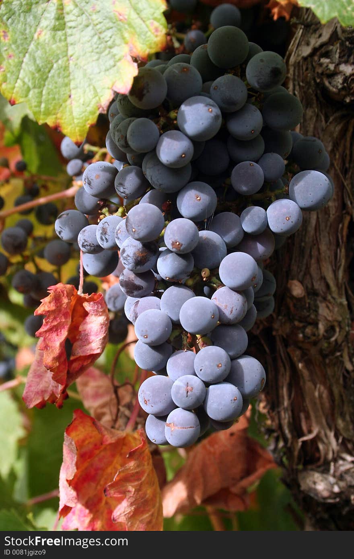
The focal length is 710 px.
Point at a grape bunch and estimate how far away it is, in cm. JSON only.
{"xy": [196, 221], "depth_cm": 26.9}
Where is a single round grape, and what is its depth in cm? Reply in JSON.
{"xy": [165, 174], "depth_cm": 26.2}
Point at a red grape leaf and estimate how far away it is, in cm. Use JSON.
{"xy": [55, 335], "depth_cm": 30.6}
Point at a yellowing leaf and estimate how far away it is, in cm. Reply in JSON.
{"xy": [107, 479], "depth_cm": 33.4}
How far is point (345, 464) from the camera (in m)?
0.358
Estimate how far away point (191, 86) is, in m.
0.264
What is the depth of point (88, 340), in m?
0.314
